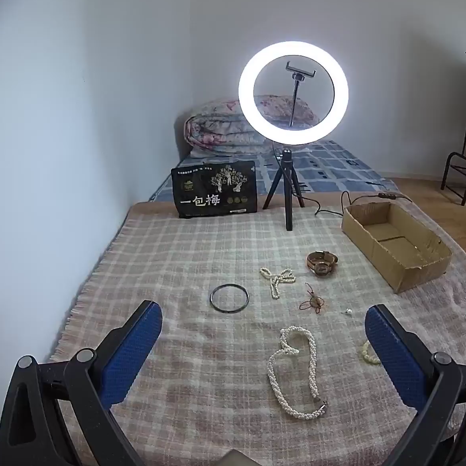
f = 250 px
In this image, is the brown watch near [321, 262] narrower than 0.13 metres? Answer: yes
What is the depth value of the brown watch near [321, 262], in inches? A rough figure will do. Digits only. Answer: 20
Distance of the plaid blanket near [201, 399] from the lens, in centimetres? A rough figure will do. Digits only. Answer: 27
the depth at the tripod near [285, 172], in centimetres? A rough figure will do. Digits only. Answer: 63
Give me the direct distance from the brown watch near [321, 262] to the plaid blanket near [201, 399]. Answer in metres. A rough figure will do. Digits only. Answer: 0.36
